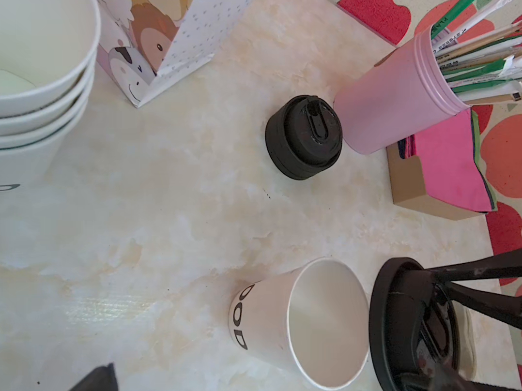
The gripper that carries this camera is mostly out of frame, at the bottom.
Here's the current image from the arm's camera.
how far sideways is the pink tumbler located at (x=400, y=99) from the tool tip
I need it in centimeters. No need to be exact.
16 centimeters to the right
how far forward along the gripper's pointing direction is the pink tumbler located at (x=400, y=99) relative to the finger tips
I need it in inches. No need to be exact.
14 inches
